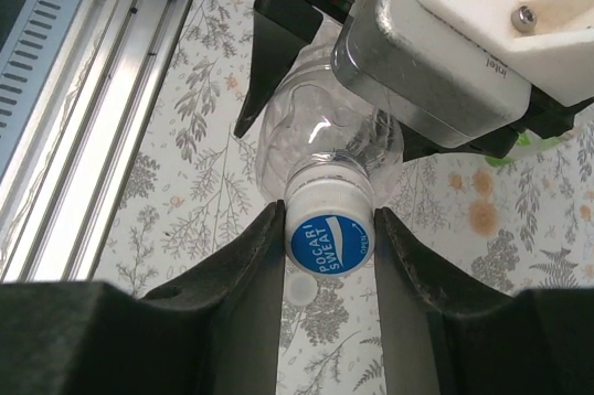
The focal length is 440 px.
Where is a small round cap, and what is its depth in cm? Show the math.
Pixel: (328, 195)
Edges: (326, 165), (332, 276)
Size in the image = sqrt((332 - 326)**2 + (276 - 165)**2) = 111 px
Actual size ~ 3.6 cm
Distance = focal length * actual size / size in the image = 440 * 3.6 / 111 = 14.3 cm
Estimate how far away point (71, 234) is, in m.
0.367
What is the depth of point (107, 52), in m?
0.411
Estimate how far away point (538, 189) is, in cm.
54.7
